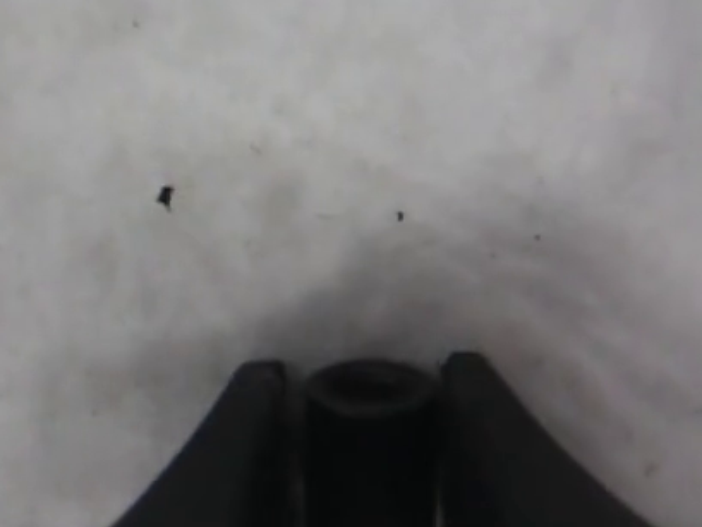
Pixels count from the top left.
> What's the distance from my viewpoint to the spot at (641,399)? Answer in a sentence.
The camera is separated from the spot at (641,399) by 11.9cm.
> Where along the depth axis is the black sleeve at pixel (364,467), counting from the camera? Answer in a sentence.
In this image, the depth of the black sleeve at pixel (364,467) is roughly 10.5cm.
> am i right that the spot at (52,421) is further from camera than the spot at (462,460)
yes
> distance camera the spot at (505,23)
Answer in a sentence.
The estimated depth of the spot at (505,23) from the camera is 10.5cm.
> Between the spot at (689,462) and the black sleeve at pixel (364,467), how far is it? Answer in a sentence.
Between the black sleeve at pixel (364,467) and the spot at (689,462), the distance is 4.9cm.
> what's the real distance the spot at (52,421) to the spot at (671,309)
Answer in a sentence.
The spot at (52,421) and the spot at (671,309) sit about 8.7cm from each other.
